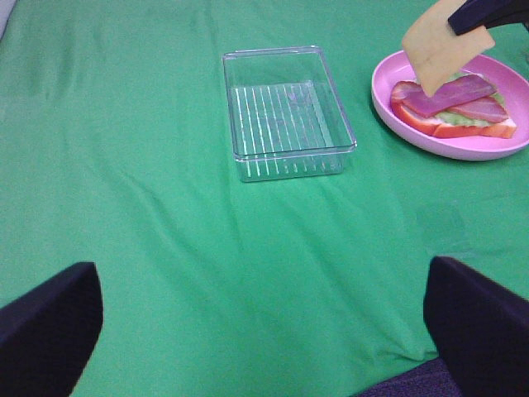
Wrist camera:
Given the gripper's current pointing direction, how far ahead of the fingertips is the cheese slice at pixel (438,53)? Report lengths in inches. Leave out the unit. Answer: 12.4
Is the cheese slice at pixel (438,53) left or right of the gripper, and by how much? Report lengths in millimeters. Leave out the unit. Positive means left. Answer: -176
